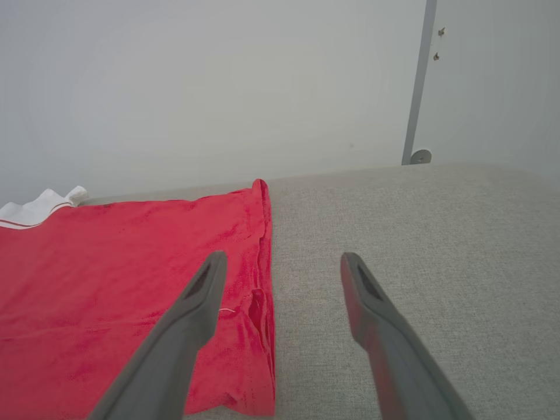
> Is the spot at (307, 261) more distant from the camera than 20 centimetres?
Yes
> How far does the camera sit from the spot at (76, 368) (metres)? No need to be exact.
About 0.22 metres
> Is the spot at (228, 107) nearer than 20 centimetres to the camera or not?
No
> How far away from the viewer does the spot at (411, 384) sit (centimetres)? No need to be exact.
About 6 centimetres
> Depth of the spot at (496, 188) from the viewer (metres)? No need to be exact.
About 0.34 metres
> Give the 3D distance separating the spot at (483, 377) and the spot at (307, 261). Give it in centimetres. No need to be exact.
About 15 centimetres
